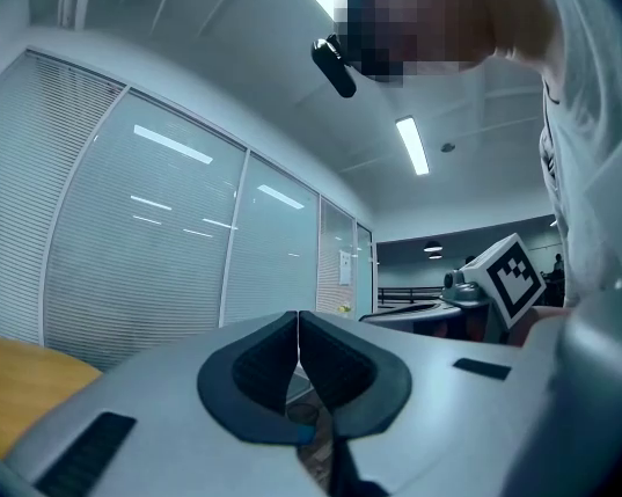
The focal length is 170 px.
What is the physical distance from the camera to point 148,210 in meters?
0.771

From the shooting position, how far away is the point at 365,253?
3.354 metres

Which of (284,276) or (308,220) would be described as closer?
(284,276)

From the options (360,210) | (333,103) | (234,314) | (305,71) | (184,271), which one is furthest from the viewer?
(360,210)

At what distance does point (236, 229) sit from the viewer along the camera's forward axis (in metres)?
1.253

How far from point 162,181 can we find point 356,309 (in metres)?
2.973

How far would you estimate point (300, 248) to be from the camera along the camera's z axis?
1.813m

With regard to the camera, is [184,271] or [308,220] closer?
[184,271]

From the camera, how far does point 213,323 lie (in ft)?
3.508

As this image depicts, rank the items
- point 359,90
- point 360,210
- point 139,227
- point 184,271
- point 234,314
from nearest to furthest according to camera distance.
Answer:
1. point 139,227
2. point 184,271
3. point 234,314
4. point 359,90
5. point 360,210

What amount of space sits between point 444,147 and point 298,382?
10.498ft

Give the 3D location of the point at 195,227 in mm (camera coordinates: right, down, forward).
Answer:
(-760, -126, 1009)

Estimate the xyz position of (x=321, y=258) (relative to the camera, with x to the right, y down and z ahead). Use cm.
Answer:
(12.5, 12.6, 210.2)

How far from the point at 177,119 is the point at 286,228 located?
1303 millimetres

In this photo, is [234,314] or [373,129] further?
[373,129]

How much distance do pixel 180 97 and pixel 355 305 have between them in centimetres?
327.8

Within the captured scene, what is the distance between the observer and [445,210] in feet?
10.047

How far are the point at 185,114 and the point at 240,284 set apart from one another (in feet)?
4.463

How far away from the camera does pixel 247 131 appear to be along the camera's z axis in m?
1.346

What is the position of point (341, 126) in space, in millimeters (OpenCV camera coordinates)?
(503, -1903, 2373)

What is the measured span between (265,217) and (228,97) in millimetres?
1201

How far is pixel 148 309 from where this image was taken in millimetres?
753

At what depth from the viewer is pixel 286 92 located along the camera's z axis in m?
1.782
